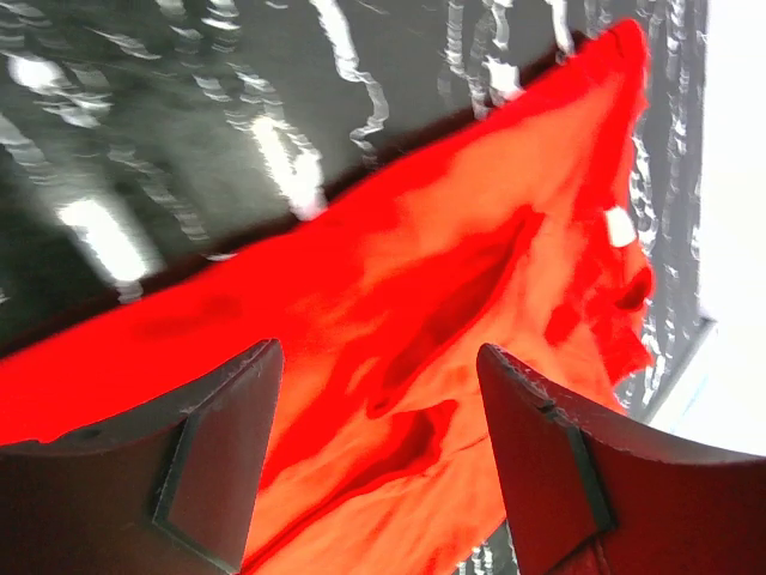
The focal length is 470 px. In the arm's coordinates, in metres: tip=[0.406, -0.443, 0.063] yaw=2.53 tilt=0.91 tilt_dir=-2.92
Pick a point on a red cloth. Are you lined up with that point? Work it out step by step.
Red cloth: pixel (472, 244)
Where the gripper would land if lowered vertically: (313, 324)
Error right in the image ≈ 0.078 m
Error up in the image ≈ 0.025 m
Image right, in the arm's axes = (cos(yaw), sin(yaw)) = (cos(2.53), sin(2.53)) = (-0.819, 0.574)
Image up, in the arm's axes = (-sin(yaw), cos(yaw)) = (-0.574, -0.819)
Move = error right × image right + error up × image up = 0.078 × (-0.819, 0.574) + 0.025 × (-0.574, -0.819) = (-0.078, 0.024) m
Target = tip + move = (0.406, -0.443) + (-0.078, 0.024) = (0.328, -0.419) m
Distance to move = √((-0.078)² + 0.024²) = 0.082 m
Lined up (within 0.02 m)? 0.082 ≥ 0.02, so no
